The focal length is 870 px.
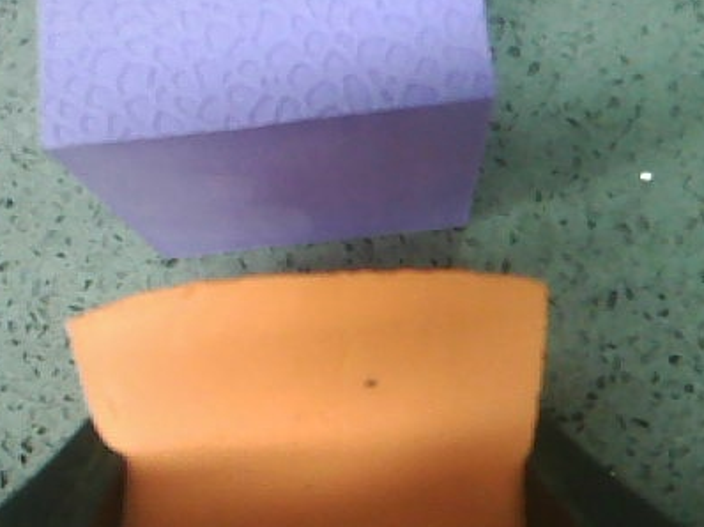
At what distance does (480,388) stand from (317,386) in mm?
19

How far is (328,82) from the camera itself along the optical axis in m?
0.112

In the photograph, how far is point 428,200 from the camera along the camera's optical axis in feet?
0.487

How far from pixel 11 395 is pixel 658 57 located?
0.142 m

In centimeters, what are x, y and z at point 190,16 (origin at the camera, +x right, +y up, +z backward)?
(-2.2, 3.3, -11.5)

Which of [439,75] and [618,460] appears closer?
[439,75]

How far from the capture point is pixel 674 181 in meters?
0.167

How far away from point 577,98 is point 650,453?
2.69 inches

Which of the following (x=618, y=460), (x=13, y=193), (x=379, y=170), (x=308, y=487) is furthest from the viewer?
(x=13, y=193)

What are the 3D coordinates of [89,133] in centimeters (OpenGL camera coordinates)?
(-3.4, 1.7, -11.3)

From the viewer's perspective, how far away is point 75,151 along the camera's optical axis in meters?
0.115

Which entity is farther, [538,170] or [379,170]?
[538,170]

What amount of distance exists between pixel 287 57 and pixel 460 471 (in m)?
0.056

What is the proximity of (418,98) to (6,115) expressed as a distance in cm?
10.8

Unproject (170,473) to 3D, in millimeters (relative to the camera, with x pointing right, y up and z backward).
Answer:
(-20, -24, -97)

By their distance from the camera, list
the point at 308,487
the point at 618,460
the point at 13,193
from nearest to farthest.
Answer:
the point at 308,487, the point at 618,460, the point at 13,193

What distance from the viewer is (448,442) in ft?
0.322

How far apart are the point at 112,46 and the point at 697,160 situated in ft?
0.363

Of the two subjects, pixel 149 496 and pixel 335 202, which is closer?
pixel 149 496

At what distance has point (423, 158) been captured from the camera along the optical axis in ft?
0.421

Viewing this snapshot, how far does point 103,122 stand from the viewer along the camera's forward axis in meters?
0.113

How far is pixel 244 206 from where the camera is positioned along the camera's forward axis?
5.62 inches

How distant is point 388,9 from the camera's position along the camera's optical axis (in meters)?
0.113
